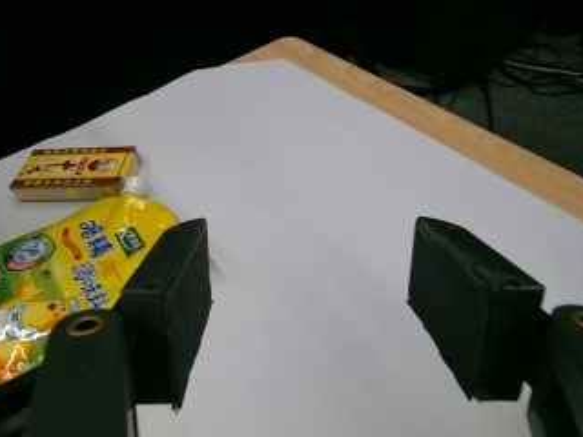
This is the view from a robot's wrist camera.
How much farther off is pixel (503, 37) than the table near (310, 308)? Report lengths in centimeters. Format: JSON
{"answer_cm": 133.6}
Camera distance of the small yellow-and-red box near (79, 172)? Report lengths in centimeters. Format: JSON
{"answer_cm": 39.9}
How much distance separates the camera from pixel (70, 121)? Report lengths in centimeters. Format: JSON
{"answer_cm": 104.8}
Pixel (153, 79) or pixel (323, 299), which one's closer? Format: JSON
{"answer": "pixel (323, 299)"}
Distance of pixel (396, 95) from the lens? Report lengths in centimeters. Format: JSON
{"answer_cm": 51.8}
Could you estimate how far pixel (195, 77) is from the camera? Report lengths in centimeters. Format: JSON
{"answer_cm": 55.0}
what is distance of pixel (190, 297) to the camera
Report lengths in centimeters. Format: JSON
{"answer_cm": 7.9}
